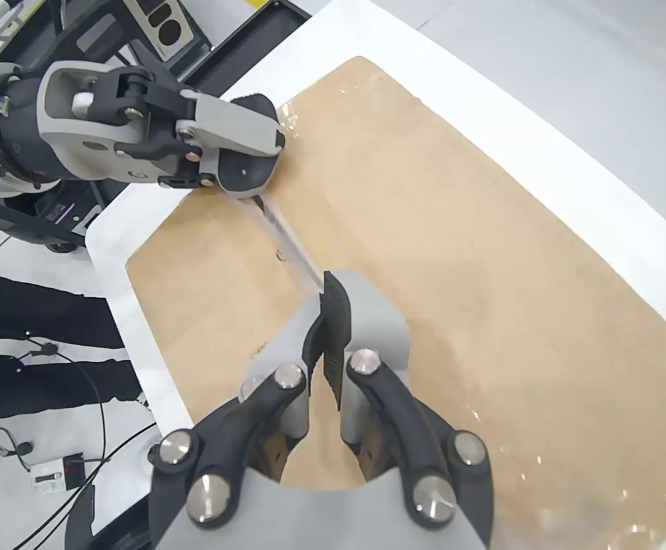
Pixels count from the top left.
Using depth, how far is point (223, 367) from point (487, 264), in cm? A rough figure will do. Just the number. 16
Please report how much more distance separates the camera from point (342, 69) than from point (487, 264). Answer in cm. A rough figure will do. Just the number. 6
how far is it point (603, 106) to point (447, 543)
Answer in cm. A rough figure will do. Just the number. 130
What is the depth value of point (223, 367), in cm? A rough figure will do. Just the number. 19
